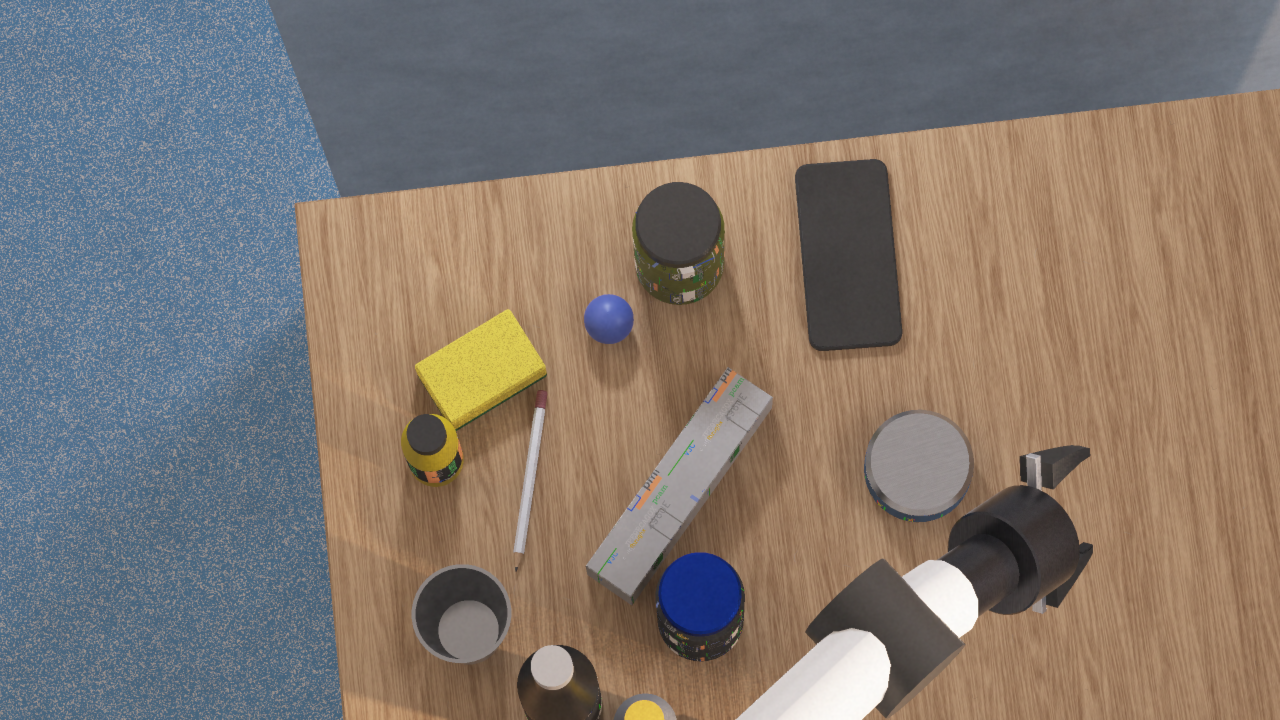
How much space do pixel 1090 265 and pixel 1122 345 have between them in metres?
0.070

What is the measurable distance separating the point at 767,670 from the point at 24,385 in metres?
1.271

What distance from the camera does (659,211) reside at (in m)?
2.680

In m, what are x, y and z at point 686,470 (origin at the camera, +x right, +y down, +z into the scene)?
(0.036, 0.086, 2.714)

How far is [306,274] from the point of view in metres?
2.799

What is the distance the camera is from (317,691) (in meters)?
3.629

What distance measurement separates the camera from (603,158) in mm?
3444

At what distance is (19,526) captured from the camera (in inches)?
144.76

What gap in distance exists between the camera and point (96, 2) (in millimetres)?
3814

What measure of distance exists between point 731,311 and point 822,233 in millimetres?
96

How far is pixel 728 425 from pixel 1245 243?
446 millimetres

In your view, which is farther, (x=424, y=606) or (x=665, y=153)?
(x=665, y=153)

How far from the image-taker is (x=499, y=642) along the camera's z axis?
2.641 m

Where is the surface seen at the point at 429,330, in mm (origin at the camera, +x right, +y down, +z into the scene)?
(-169, -24, 2786)

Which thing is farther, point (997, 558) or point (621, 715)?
point (621, 715)

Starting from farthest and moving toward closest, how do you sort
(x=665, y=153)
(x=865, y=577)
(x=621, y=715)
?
1. (x=665, y=153)
2. (x=621, y=715)
3. (x=865, y=577)

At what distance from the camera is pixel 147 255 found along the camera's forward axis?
3744 millimetres
